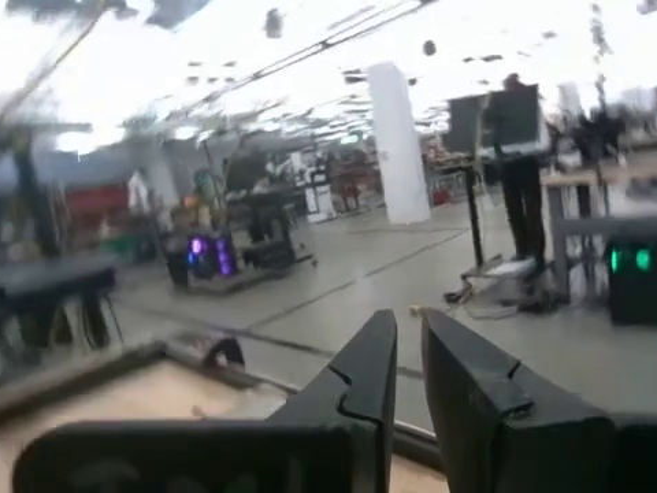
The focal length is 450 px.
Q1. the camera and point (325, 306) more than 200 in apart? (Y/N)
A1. N.

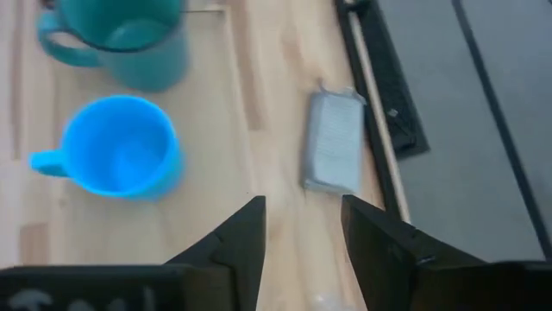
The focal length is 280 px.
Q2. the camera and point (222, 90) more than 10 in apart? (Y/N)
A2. Y.

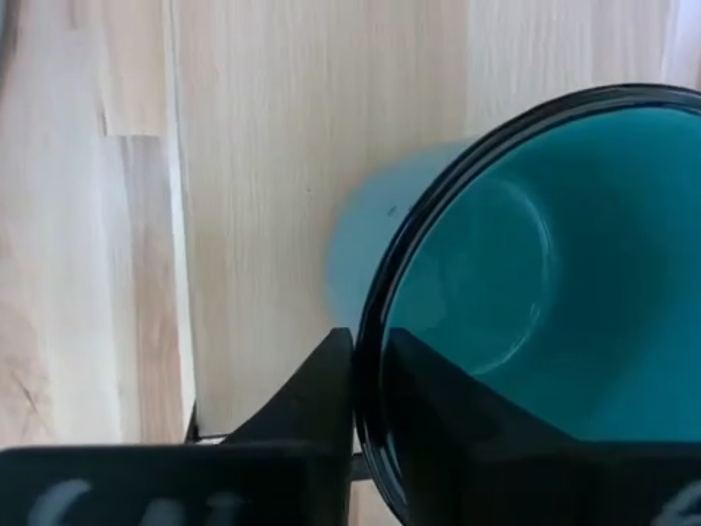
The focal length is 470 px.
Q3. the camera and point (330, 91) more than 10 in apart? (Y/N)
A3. N.

